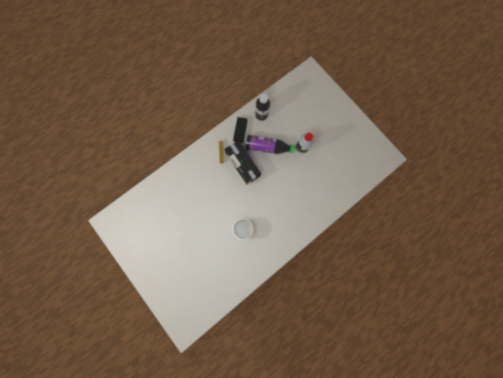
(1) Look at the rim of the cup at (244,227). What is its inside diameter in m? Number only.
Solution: 0.067
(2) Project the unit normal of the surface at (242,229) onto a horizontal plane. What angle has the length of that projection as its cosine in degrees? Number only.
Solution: 90
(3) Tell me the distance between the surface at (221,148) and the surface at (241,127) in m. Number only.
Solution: 0.116
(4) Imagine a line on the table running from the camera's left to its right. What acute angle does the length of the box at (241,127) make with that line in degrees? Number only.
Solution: 80
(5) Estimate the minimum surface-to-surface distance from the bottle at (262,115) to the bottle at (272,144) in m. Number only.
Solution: 0.082
